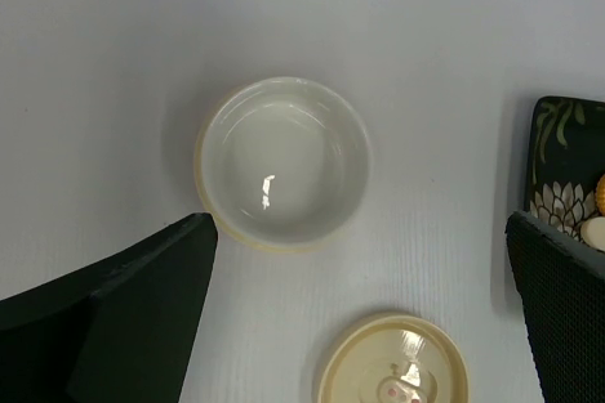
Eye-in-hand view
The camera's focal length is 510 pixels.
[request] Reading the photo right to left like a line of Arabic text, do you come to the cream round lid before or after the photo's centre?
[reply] before
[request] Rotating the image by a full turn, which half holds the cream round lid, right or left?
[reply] right
